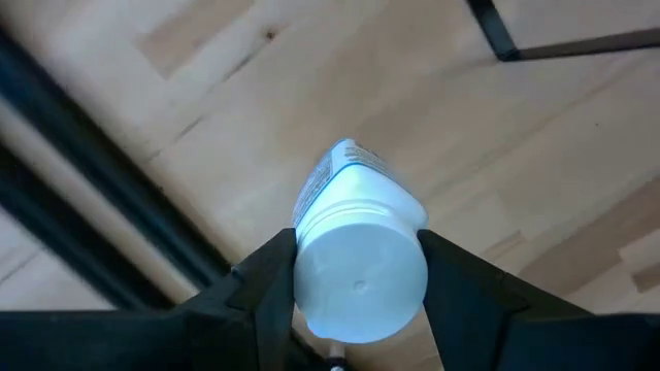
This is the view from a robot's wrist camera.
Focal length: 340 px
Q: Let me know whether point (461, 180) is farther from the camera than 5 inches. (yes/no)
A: Yes.
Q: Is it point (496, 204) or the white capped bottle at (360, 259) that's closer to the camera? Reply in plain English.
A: That's the white capped bottle at (360, 259).
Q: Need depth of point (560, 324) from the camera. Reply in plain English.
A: The depth is 1.9 inches.
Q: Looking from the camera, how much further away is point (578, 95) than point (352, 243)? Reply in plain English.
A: About 4.4 inches.
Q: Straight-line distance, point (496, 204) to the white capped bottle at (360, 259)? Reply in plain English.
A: About 6.6 inches, straight-line.
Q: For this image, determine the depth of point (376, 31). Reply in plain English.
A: Estimated at 7.4 inches.
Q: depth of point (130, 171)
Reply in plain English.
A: It's roughly 8.0 inches from the lens.
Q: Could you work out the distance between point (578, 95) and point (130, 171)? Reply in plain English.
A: My estimate is 10.8 inches.
